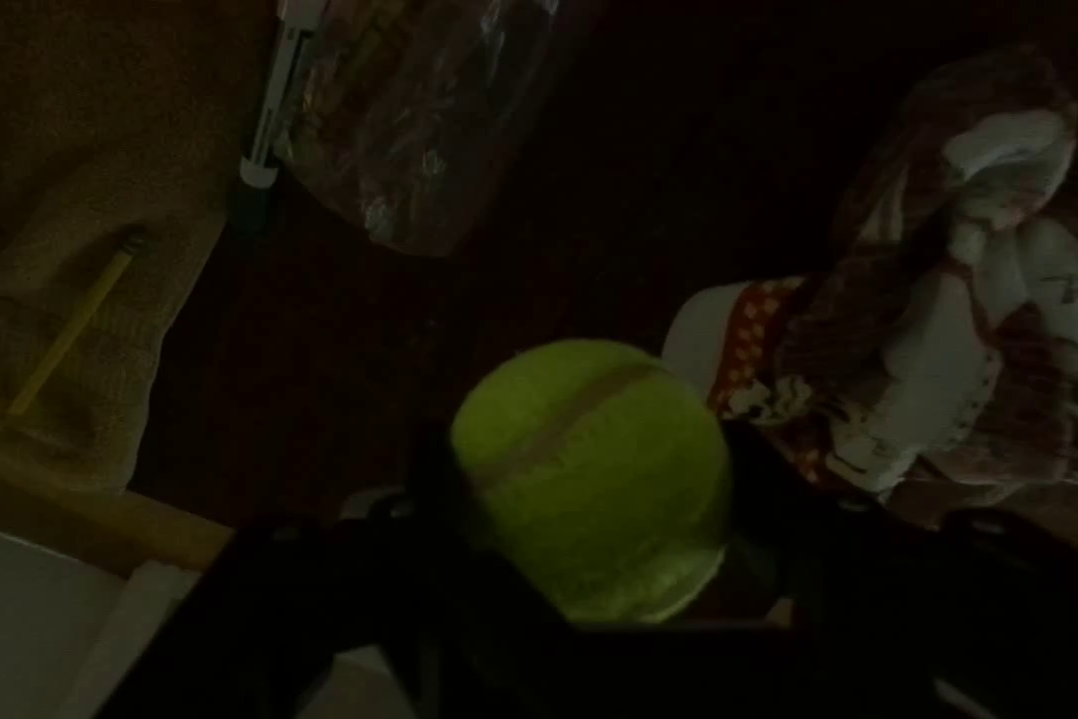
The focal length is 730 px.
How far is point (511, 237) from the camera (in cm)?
35.3
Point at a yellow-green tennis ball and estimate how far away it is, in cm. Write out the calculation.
Position in the image: (585, 432)
Endpoints: (488, 375), (711, 577)
Size in pixels = sqrt((711 - 488)^2 + (577 - 375)^2) = 301 px
True size ≈ 5.8 cm
Depth = focal length * true size / size in pixels = 730 * 5.8 / 301 = 14.1 cm
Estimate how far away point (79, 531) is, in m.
1.785
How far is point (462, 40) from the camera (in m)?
0.270
